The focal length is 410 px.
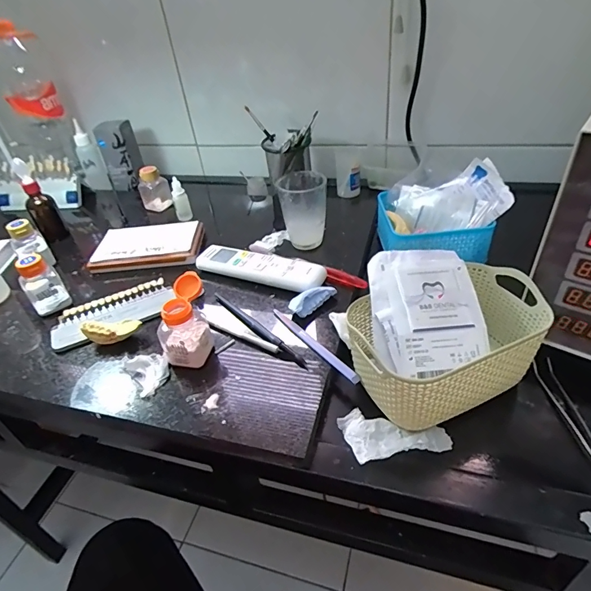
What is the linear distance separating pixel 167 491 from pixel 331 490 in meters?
0.226

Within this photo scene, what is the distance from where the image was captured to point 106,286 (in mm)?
608

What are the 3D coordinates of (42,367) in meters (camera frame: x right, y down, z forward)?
(-0.283, 0.081, 0.455)

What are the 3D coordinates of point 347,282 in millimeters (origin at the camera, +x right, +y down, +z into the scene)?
(66, -17, 518)

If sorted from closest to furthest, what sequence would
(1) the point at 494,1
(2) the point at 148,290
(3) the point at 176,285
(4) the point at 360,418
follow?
(4) the point at 360,418, (3) the point at 176,285, (2) the point at 148,290, (1) the point at 494,1

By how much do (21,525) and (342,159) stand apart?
42.25 inches

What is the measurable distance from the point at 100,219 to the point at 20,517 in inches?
27.82

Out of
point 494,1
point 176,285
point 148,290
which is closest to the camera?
point 176,285

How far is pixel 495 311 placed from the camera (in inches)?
16.34

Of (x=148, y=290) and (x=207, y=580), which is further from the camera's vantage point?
(x=207, y=580)

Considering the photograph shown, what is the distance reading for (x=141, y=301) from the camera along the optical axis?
52.1 cm

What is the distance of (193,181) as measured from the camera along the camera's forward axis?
892mm

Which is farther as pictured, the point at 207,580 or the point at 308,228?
the point at 207,580

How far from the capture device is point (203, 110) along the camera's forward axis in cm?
105.2

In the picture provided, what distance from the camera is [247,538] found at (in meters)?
0.996

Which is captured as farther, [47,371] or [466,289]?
[47,371]

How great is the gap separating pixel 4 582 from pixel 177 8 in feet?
4.321

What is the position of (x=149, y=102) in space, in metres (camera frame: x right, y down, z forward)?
(-0.299, -0.394, 0.833)

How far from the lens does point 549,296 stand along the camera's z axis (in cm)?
38.2

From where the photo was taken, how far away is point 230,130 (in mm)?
1170

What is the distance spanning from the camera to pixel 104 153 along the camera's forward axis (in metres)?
0.828

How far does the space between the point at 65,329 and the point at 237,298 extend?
0.212 metres

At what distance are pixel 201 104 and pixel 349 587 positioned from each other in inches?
46.65
